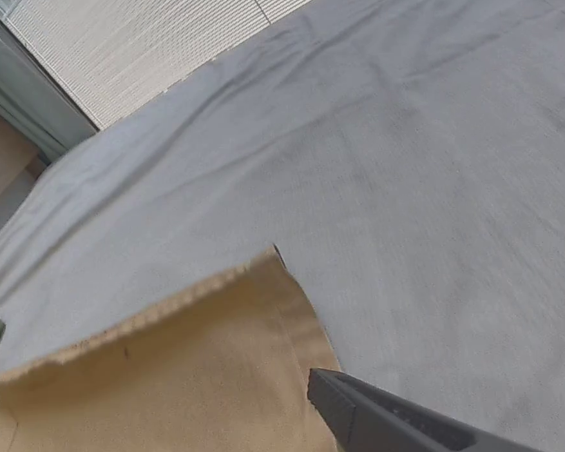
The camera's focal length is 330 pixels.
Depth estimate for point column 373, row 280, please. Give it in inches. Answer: 8.3 inches
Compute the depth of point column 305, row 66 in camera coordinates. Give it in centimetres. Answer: 49.3 centimetres
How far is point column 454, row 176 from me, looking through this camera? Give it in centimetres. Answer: 23.2 centimetres
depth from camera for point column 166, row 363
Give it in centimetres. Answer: 20.5 centimetres
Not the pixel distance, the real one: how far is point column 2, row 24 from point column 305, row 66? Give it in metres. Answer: 1.181 metres
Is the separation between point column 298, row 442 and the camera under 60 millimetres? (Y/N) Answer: N
